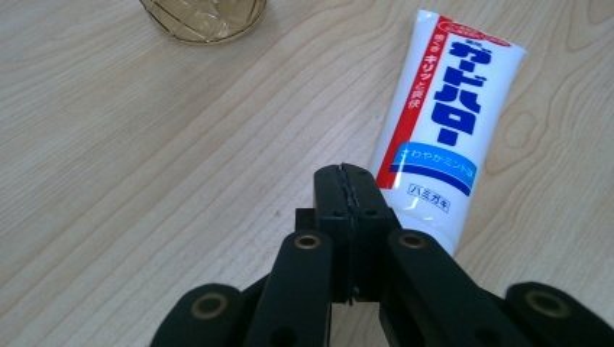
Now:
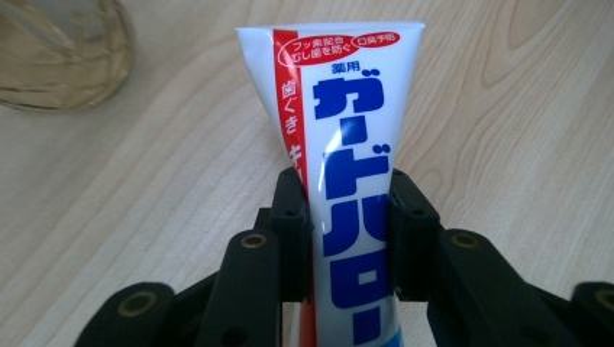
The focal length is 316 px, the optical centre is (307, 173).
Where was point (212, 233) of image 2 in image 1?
[321, 143]
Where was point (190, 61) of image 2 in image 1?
[310, 18]
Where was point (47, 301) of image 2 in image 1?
[171, 183]
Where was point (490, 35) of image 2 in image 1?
[570, 14]
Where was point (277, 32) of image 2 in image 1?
moved
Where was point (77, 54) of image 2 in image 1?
out of view
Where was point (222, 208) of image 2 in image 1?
[331, 125]
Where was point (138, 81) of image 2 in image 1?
[267, 28]
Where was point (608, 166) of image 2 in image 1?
out of view
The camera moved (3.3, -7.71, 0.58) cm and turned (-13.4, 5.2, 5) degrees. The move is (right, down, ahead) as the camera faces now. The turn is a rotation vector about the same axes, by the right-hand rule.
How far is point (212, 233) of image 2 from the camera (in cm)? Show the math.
In image 1: (321, 143)
Lens distortion: small
Corrected for the turn = (321, 143) rotated by (13.4, -5.2, -5) degrees = (286, 65)
Parallax in y = 65 - 233 = -168 px
Pixels from centre = 65 - 173 = -108 px
Depth = (focal length * move down - pixels from centre * move ahead) / parallax = (316 * (-7.71) - (-108) * 0.58) / (-168) = (-2436.36 - (-62.64)) / (-168) = -2373.72 / (-168) = 14.1 cm
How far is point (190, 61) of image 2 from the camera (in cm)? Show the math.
In image 1: (310, 18)
Lens distortion: small
Corrected for the turn = (310, 18) rotated by (13.4, -5.2, -5) degrees = (260, -87)
Parallax in y = -87 - 61 = -148 px
Pixels from centre = -87 - 173 = -260 px
Depth = (focal length * move down - pixels from centre * move ahead) / parallax = (316 * (-7.71) - (-260) * 0.58) / (-148) = (-2436.36 - (-150.8)) / (-148) = -2285.56 / (-148) = 15.4 cm
